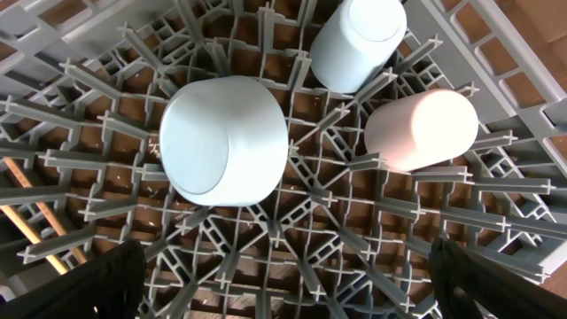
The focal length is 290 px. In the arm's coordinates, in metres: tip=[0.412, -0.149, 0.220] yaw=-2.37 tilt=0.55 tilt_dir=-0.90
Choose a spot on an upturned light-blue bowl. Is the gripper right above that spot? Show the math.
Upturned light-blue bowl: at (221, 141)
Going straight down, the gripper lands at: (269, 214)
Gap right in the picture ~ -0.035 m
Gap up in the picture ~ 0.060 m
Picture right, in the arm's axes = (cos(yaw), sin(yaw)) = (cos(-2.37), sin(-2.37)) = (-0.717, -0.697)
Picture up, in the arm's axes = (-sin(yaw), cos(yaw)) = (0.697, -0.717)
Move = gap right * picture right + gap up * picture up = -0.035 * (-0.717, -0.697) + 0.060 * (0.697, -0.717) = (0.067, -0.019) m
New position = tip + move = (0.412, -0.149) + (0.067, -0.019) = (0.479, -0.168) m
Distance to move = sqrt(0.067**2 + (-0.019)**2) = 0.070 m
Lined up (within 0.02 m)? 0.070 >= 0.02, so no
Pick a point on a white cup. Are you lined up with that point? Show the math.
White cup: at (421, 128)
Going straight down, the gripper lands at: (269, 214)
Gap right in the picture ~ 0.116 m
Gap up in the picture ~ 0.072 m
Picture right, in the arm's axes = (cos(yaw), sin(yaw)) = (cos(-2.37), sin(-2.37)) = (-0.717, -0.697)
Picture up, in the arm's axes = (-sin(yaw), cos(yaw)) = (0.697, -0.717)
Move = gap right * picture right + gap up * picture up = 0.116 * (-0.717, -0.697) + 0.072 * (0.697, -0.717) = (-0.033, -0.132) m
New position = tip + move = (0.412, -0.149) + (-0.033, -0.132) = (0.379, -0.281) m
Distance to move = sqrt((-0.033)**2 + (-0.132)**2) = 0.136 m
Lined up (within 0.02 m)? 0.136 >= 0.02, so no
